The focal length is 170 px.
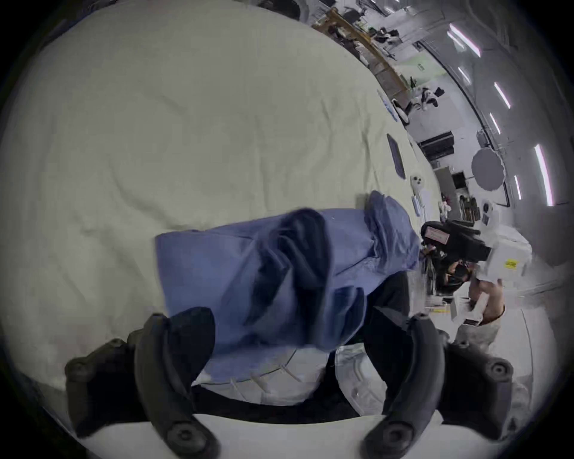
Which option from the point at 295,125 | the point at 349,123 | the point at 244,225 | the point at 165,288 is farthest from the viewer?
the point at 349,123

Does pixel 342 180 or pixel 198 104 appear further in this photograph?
pixel 342 180

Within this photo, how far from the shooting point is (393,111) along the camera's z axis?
2.417 feet

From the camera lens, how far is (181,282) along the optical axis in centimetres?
12.4

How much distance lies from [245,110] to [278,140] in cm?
6.2

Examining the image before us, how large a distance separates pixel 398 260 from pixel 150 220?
1.186ft

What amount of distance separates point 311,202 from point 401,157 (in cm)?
58.0

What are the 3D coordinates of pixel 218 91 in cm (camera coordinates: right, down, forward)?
(-8.9, -18.1, 16.2)

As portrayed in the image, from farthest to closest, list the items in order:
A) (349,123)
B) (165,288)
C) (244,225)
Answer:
(349,123) → (244,225) → (165,288)

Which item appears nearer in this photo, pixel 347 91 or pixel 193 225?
pixel 193 225

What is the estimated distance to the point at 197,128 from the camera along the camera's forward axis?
0.146 metres

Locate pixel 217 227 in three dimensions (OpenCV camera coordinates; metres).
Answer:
(-0.067, -0.002, 0.154)

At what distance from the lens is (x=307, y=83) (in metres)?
0.274

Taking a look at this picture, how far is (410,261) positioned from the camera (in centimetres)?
28.5

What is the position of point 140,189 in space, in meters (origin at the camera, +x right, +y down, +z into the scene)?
(-0.132, -0.037, 0.113)

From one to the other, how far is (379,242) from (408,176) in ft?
1.598

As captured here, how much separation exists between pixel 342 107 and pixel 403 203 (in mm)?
336

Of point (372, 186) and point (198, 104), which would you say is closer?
point (198, 104)

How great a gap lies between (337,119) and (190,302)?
0.405 meters

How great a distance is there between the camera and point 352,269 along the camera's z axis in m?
0.229

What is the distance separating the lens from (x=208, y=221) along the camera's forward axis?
150 mm

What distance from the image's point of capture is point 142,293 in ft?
0.343

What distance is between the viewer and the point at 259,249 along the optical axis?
0.166 metres
